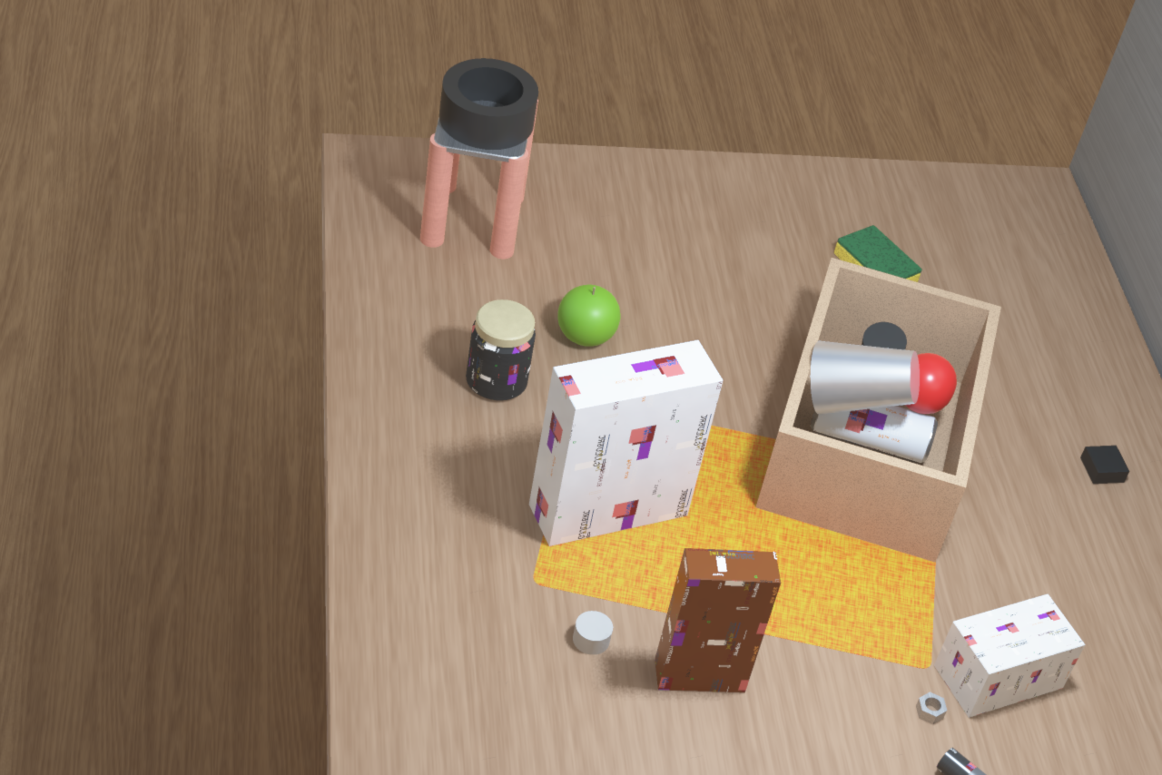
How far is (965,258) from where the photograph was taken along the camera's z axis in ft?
8.029

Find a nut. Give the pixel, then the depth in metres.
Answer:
[933,702], 1.929 metres

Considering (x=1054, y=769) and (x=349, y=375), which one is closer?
(x=1054, y=769)

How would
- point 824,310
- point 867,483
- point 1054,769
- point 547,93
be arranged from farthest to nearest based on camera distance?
point 547,93, point 824,310, point 867,483, point 1054,769

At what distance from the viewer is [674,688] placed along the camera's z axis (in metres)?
1.900

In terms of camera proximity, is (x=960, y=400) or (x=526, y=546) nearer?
(x=526, y=546)

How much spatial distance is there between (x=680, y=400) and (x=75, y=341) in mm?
1433

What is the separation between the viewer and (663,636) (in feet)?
6.199

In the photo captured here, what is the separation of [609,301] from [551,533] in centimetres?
32.8

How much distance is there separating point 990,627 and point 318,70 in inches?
82.75

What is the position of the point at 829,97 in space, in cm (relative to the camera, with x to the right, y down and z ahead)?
(48.7, -56.8, 379.0)

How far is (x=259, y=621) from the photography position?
270.5 cm

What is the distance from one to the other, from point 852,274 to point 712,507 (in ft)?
1.101

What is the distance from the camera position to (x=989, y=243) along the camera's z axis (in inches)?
97.44

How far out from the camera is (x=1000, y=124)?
149.77 inches

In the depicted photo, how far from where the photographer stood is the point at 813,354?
2088 millimetres

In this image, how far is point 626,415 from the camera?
1907 mm

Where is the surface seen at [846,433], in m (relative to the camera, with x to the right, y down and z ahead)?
(0.295, 0.051, 2.151)
